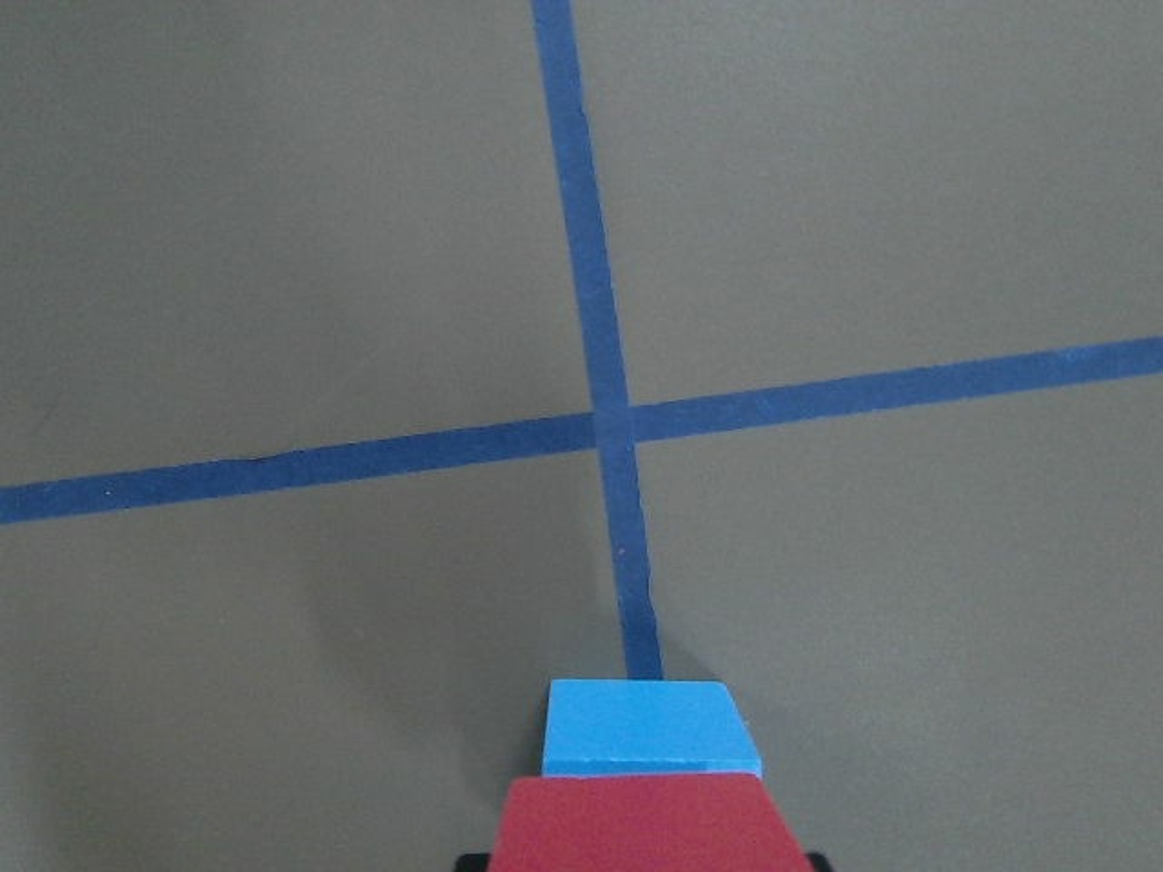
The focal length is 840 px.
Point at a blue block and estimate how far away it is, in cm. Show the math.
Location: (704, 727)
Edges: (547, 727), (745, 727)
Apparent size = 745 − 547 = 198 px
Actual size ≈ 4.7 cm
Distance = focal length × actual size / apparent size = 840 × 4.7 / 198 = 19.9 cm
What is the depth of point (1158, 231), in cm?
22.4
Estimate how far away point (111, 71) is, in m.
0.22
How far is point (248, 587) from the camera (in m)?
0.23
